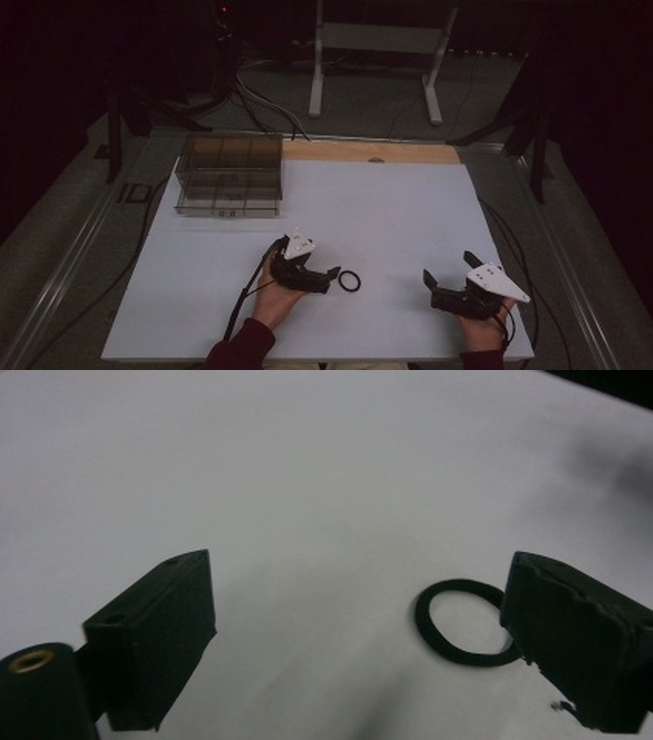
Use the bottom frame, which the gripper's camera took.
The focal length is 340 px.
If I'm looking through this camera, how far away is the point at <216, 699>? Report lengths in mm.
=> About 122 millimeters.
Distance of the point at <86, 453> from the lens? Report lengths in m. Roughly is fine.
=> About 0.20 meters.
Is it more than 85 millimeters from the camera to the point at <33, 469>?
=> Yep.
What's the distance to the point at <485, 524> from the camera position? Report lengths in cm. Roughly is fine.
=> About 20 centimeters.
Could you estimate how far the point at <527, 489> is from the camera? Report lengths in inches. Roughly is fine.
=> About 9 inches.
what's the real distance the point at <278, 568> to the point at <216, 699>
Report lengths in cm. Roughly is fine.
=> About 6 centimeters.
